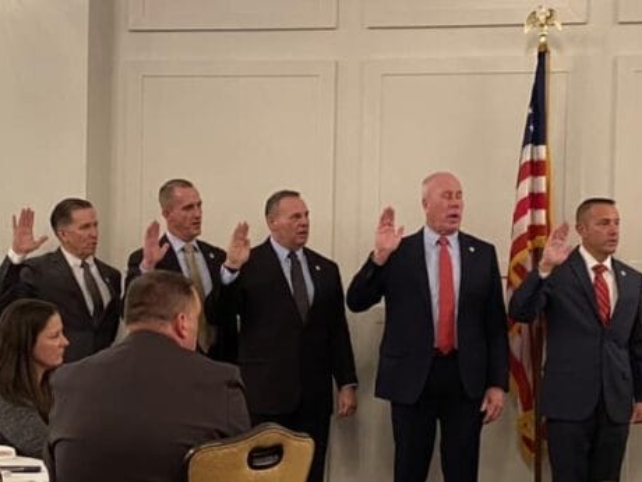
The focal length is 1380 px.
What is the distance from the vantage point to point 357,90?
7.53 meters

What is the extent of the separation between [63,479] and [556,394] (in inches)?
124

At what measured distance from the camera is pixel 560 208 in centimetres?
729

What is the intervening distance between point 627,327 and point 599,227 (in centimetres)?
49

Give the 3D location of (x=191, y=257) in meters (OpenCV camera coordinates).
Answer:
(-0.63, 0.08, 6.79)

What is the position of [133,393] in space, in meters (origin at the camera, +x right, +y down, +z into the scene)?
(-0.50, 0.40, 3.66)

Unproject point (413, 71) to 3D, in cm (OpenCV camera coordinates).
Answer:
(50, -92, 747)

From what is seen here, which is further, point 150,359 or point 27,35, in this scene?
point 27,35

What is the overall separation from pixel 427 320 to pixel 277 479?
2.95 metres

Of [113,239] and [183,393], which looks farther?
[113,239]

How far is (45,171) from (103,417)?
4062 millimetres

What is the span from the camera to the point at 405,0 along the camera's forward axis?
24.6ft

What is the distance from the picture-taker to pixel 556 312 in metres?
6.40

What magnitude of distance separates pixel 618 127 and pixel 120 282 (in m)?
2.71

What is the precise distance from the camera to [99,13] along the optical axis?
768 cm

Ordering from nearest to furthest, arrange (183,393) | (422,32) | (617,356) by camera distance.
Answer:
(183,393)
(617,356)
(422,32)

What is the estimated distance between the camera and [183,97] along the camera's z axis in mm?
7721

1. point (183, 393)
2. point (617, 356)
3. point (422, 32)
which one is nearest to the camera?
point (183, 393)

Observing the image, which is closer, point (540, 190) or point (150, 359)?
point (150, 359)

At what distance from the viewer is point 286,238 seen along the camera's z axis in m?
6.70

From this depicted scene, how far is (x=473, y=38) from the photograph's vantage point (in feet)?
24.4

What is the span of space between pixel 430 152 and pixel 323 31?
0.91 m

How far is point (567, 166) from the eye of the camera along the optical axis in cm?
727
